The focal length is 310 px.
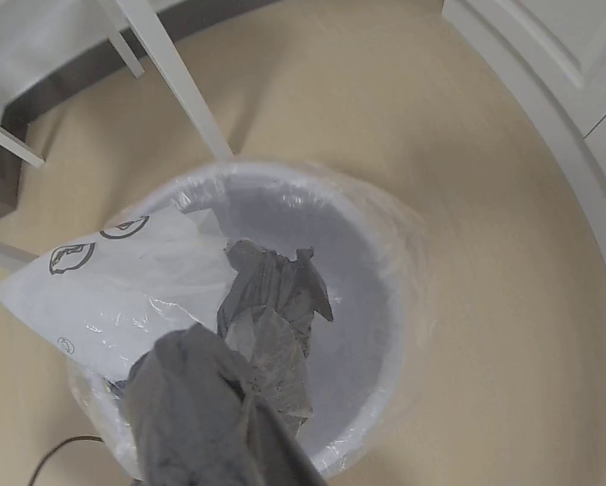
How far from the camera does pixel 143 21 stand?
0.747 feet

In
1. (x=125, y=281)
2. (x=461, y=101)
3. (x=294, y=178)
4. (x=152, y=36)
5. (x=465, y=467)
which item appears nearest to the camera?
(x=125, y=281)

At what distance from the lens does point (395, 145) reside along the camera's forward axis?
0.495 m

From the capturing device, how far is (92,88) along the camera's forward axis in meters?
0.609

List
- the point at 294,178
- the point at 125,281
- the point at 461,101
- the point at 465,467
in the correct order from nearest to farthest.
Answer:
the point at 125,281
the point at 294,178
the point at 465,467
the point at 461,101

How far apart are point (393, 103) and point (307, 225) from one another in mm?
403

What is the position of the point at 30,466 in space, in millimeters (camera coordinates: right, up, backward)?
(-483, -438, -356)

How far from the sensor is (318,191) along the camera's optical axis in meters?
0.213

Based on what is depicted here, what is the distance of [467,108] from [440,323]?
0.364 m

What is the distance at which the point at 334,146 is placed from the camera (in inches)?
19.72

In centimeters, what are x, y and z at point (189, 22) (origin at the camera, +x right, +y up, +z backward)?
(-23.8, 51.3, -58.6)

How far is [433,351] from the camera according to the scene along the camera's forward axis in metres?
0.406

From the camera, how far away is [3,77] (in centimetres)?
45.8

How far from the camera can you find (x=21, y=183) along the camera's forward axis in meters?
0.546

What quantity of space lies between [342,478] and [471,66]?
716 mm

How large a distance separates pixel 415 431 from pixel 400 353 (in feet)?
0.937

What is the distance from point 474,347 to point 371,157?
0.315 meters

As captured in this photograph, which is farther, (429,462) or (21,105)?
(21,105)

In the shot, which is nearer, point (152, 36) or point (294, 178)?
point (294, 178)

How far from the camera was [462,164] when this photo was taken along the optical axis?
0.478 m

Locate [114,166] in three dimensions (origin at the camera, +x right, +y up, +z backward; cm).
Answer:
(-36.8, 15.6, -52.8)

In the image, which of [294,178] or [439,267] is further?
[439,267]

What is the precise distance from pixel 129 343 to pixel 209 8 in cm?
76.0
